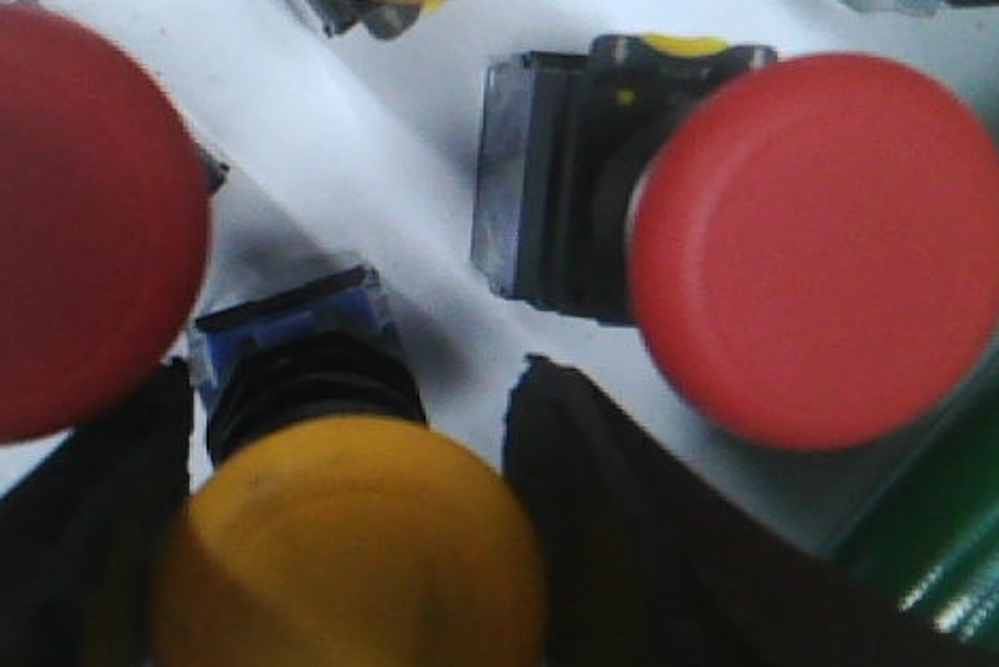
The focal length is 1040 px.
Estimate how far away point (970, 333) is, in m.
0.10
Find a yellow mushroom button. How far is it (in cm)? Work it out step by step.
Pixel: (348, 587)
Edges: (154, 586), (544, 586)
Apparent size = 544 - 154 = 390 px
Physical size ≈ 3.7 cm
Distance from the camera = focal length × physical size / apparent size = 1040 × 3.7 / 390 = 9.9 cm
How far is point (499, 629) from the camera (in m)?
0.10
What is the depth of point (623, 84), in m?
0.13
